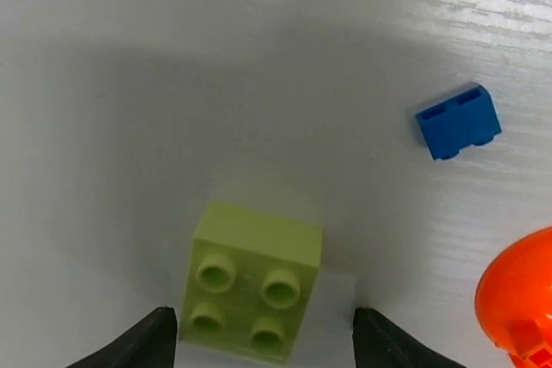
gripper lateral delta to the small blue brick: Right 45 mm.
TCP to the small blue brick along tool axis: 11 mm.
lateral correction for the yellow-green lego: Left 2 mm.
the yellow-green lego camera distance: 123 mm.
